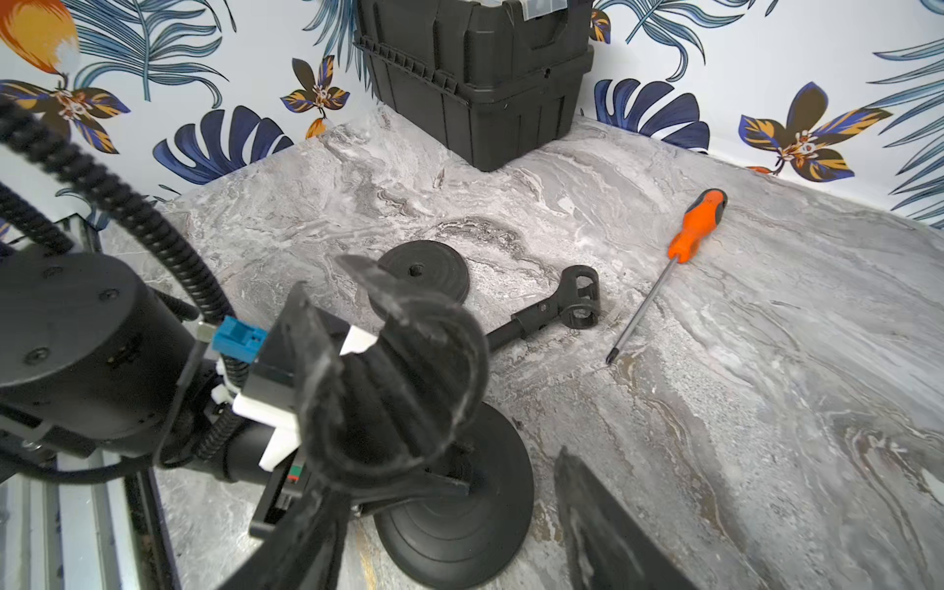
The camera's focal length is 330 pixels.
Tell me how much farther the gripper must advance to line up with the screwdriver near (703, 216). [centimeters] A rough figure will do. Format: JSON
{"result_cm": 30}

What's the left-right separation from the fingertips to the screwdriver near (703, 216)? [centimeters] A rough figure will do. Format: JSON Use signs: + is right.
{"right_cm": 27}

